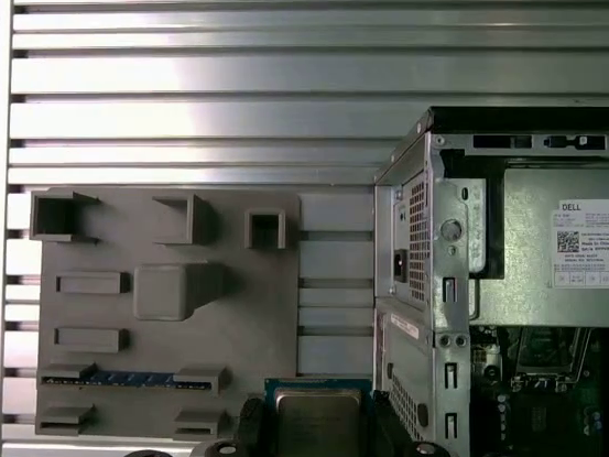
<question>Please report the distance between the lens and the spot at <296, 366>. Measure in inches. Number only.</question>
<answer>14.1</answer>
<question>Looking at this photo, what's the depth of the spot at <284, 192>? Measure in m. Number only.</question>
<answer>0.367</answer>
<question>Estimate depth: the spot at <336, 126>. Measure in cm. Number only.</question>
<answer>37.5</answer>
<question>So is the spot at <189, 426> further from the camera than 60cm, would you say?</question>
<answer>No</answer>
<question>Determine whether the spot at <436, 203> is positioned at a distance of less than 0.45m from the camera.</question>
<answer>Yes</answer>
